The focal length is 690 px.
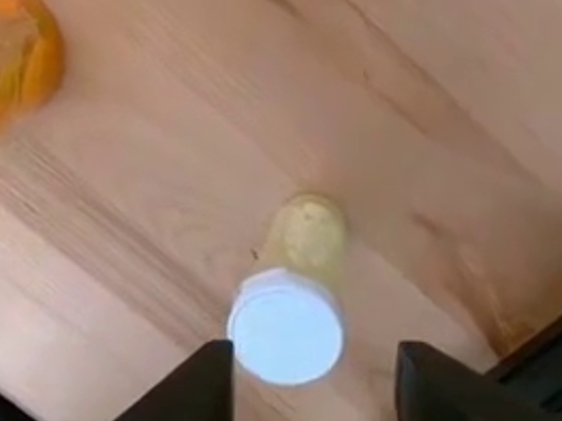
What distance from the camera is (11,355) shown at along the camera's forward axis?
242mm

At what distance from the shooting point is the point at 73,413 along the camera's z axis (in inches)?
9.76

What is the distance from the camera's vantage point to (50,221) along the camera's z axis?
0.719 feet

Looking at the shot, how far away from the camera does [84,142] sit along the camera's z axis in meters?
0.21

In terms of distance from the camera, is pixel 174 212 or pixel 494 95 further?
pixel 174 212

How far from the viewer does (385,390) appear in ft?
0.74

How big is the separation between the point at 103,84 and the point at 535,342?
15.1 centimetres

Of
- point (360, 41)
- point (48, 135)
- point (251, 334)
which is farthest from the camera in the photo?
point (48, 135)

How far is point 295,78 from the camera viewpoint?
0.19 meters

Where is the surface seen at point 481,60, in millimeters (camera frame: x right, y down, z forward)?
(53, -39, 185)

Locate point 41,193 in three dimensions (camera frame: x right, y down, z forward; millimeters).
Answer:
(-76, -5, 216)

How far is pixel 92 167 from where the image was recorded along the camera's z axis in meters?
0.21

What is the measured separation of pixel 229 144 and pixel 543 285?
102 millimetres

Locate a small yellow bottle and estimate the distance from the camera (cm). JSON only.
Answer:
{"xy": [293, 300], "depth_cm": 14.8}

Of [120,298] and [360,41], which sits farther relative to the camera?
[120,298]

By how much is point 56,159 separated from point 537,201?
0.14 m

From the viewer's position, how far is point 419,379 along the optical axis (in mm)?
91

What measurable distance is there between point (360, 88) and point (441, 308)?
0.238 ft
